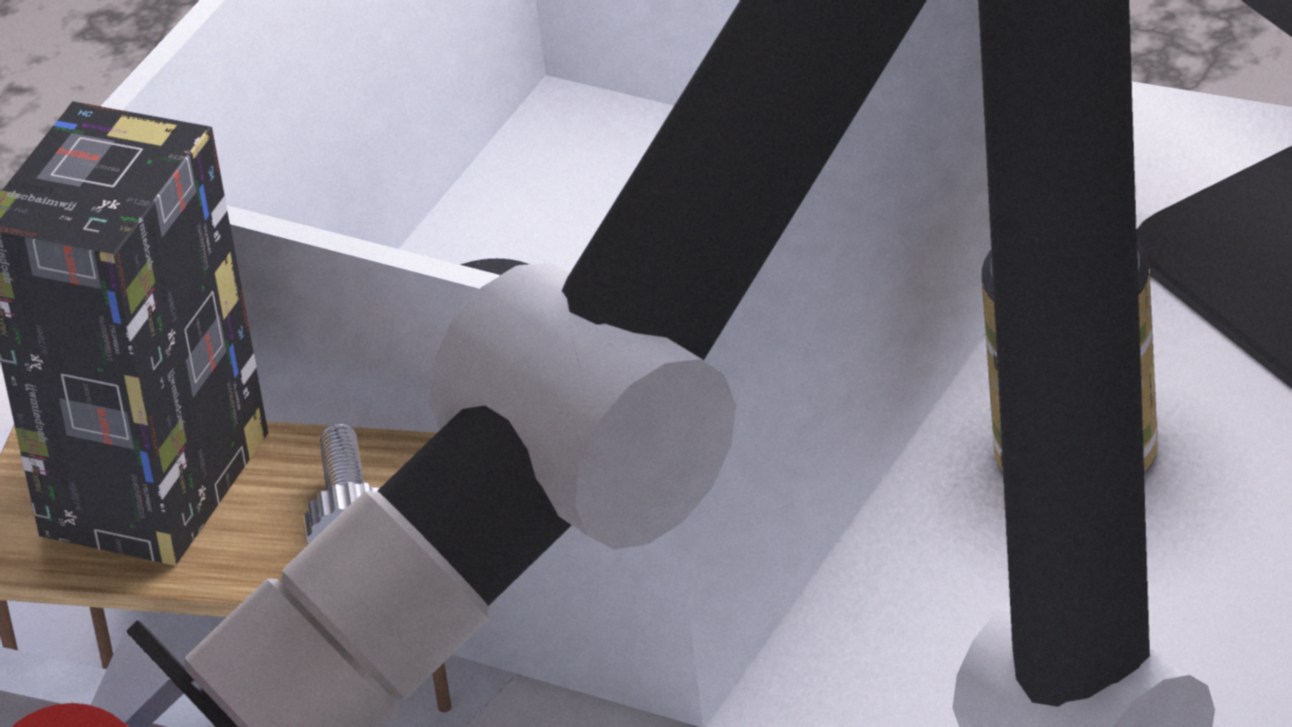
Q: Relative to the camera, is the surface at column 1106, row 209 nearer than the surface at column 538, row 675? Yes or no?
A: Yes.
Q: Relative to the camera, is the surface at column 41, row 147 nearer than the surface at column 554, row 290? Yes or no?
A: No.
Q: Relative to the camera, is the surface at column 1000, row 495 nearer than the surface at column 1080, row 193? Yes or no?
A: No.
